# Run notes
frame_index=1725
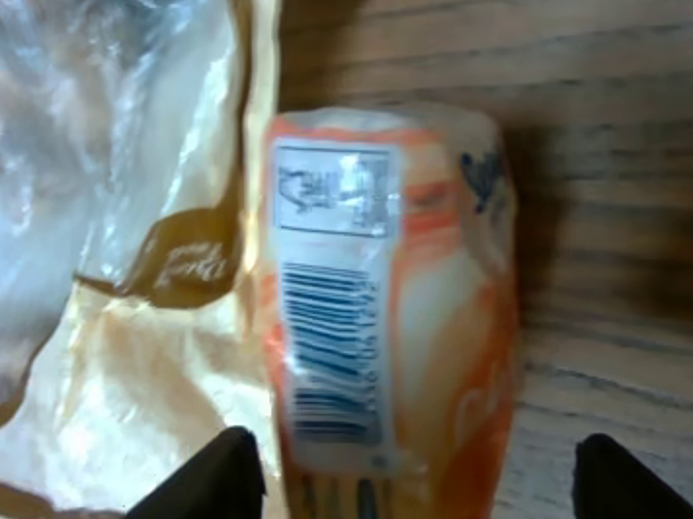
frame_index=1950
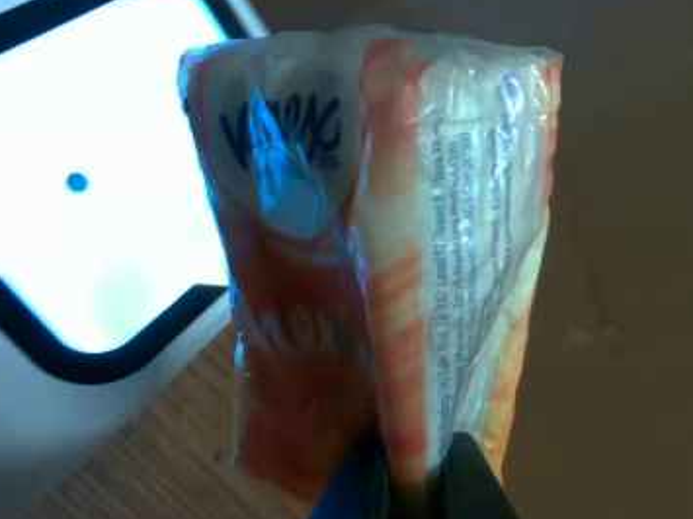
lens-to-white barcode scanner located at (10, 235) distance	13.0 cm
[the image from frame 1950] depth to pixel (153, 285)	14.5 cm
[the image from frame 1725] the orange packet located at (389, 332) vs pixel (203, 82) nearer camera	the orange packet located at (389, 332)
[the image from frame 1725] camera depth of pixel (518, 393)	12.9 cm
